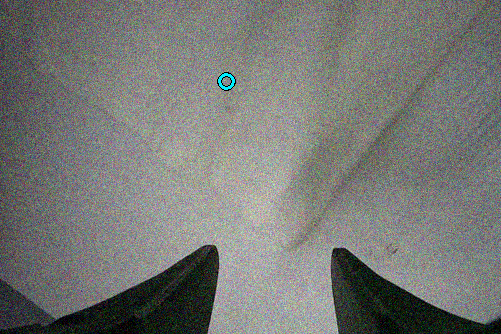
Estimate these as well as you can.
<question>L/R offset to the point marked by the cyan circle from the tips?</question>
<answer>0.027 m left</answer>
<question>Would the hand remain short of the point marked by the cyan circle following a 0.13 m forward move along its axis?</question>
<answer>Nope</answer>
